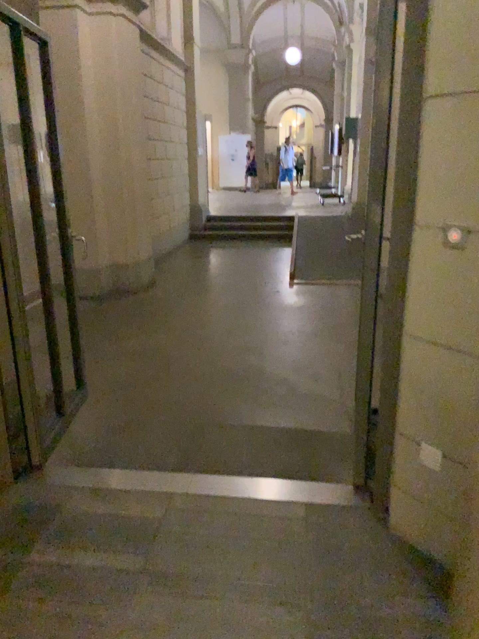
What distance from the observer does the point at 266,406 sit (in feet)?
10.7

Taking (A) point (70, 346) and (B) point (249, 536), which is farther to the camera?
(A) point (70, 346)

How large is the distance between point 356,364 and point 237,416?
3.31 feet

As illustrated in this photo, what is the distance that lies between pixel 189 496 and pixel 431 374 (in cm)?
120

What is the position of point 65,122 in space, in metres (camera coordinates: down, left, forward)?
(-1.65, 1.50, 4.58)

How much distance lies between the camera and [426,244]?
1829 mm

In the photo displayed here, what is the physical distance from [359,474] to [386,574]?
1.79 feet

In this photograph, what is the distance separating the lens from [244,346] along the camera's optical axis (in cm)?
425

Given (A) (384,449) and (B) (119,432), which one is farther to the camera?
(B) (119,432)

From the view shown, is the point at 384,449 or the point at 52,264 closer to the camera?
the point at 384,449

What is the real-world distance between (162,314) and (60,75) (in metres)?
2.20

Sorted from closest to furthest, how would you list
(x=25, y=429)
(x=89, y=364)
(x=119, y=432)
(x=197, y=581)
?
(x=197, y=581), (x=25, y=429), (x=119, y=432), (x=89, y=364)

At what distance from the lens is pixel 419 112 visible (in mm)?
1810

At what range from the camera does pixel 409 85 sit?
1839 millimetres

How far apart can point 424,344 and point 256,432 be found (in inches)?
50.9

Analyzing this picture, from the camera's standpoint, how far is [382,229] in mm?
2096

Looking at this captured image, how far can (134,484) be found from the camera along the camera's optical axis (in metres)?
2.47

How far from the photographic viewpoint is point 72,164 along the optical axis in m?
4.82

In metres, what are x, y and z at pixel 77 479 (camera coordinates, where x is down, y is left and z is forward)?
(0.79, 0.77, 2.52)

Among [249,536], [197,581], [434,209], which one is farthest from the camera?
[249,536]

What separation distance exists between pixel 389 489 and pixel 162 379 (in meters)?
1.90

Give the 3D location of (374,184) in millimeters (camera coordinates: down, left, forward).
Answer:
(-539, -573, 2234)

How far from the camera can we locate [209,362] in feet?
13.0
